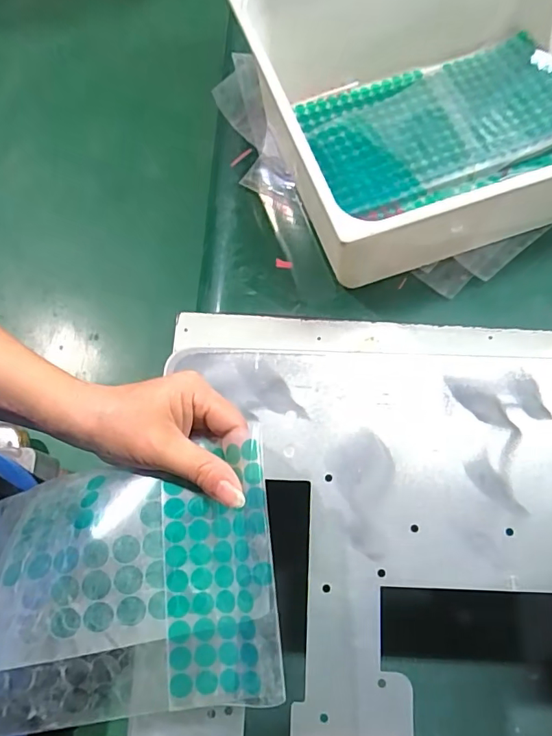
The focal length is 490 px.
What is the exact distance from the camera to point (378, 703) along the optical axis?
0.853ft

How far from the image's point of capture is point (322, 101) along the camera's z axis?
563mm

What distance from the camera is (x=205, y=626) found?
245 mm

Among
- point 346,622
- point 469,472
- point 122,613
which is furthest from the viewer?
point 469,472

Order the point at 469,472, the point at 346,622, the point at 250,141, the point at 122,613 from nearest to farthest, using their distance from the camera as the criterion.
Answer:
the point at 122,613 → the point at 346,622 → the point at 469,472 → the point at 250,141

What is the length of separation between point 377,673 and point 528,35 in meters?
0.67

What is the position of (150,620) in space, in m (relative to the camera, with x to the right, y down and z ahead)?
(-0.066, 0.134, 0.241)

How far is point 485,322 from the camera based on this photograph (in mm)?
479

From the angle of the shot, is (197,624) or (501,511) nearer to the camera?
(197,624)

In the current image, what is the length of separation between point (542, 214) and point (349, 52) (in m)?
0.27

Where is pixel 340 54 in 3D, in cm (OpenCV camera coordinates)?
(7.0, -32.4, 56.7)

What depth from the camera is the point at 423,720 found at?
1.200ft

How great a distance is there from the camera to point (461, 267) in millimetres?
506

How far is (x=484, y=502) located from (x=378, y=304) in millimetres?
249

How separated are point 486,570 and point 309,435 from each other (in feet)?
0.46

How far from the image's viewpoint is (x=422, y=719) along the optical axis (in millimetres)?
366

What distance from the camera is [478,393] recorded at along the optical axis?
0.32 meters

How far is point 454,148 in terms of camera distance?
0.54m

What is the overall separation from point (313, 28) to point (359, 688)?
23.10 inches

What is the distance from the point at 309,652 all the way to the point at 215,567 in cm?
8.4

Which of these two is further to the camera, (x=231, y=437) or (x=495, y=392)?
(x=495, y=392)

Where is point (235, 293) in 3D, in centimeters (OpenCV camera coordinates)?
(-4.0, -6.9, 50.2)

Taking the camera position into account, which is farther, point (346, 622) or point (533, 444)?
point (533, 444)
